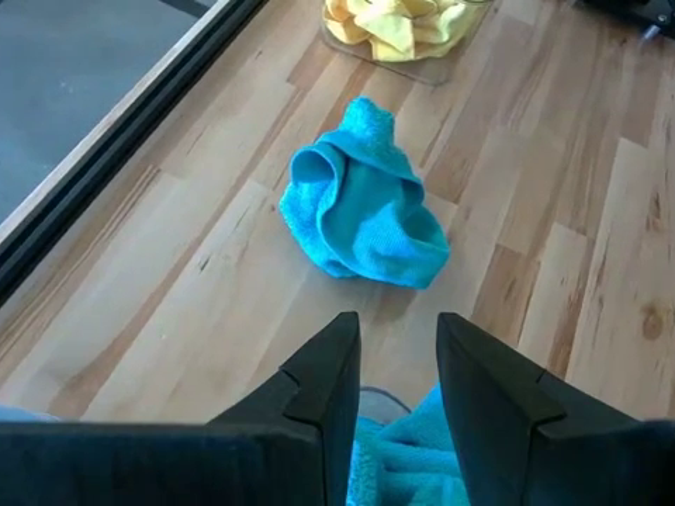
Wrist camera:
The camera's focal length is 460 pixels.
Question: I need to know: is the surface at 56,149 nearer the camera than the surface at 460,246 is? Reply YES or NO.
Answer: NO

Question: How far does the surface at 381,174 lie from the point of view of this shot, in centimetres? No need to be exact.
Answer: 35 centimetres

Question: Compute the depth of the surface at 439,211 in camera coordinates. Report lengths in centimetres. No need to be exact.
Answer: 41 centimetres

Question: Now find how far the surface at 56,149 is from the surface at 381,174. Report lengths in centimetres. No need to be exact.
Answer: 139 centimetres

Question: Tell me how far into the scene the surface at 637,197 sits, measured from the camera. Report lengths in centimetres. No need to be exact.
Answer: 44 centimetres

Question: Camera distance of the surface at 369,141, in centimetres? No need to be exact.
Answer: 35 centimetres

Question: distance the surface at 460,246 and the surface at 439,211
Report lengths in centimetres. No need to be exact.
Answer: 4 centimetres

